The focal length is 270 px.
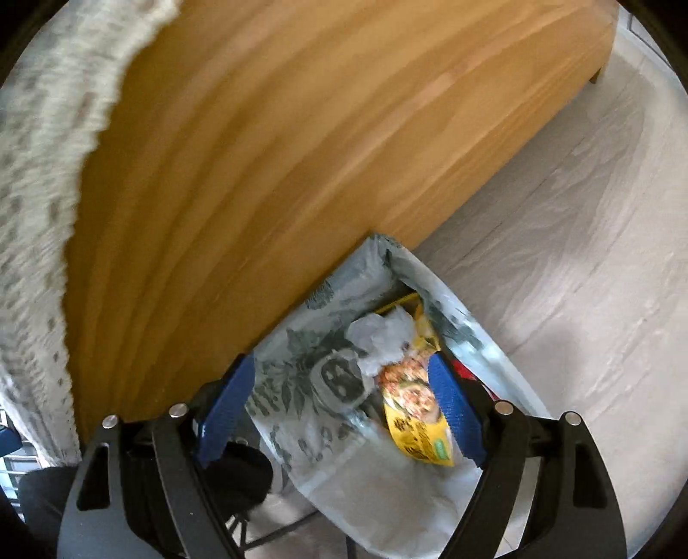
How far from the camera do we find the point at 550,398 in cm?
23.8

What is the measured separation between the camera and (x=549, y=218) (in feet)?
0.845

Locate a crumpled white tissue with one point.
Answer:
(383, 340)

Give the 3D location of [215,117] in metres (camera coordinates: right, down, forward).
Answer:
(-0.041, -0.055, 0.066)

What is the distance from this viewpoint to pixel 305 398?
0.875ft

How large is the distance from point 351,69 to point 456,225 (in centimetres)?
28.5

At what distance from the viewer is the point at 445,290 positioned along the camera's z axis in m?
0.146

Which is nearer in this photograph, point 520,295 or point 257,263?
point 257,263

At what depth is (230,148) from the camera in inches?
3.15

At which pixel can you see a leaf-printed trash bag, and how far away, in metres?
[301, 374], 0.281 metres

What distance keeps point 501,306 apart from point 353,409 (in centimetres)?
21.7

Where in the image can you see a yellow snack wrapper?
[413, 404]

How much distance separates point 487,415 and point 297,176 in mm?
122

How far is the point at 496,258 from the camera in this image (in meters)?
0.291

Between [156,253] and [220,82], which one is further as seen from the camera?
[156,253]

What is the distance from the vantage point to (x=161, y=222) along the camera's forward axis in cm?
8.5

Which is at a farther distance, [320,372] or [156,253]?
[320,372]

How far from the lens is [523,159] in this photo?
0.274 meters

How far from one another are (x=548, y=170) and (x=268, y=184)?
1.224 feet

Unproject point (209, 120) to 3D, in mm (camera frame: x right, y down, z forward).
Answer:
(-43, -54, 65)
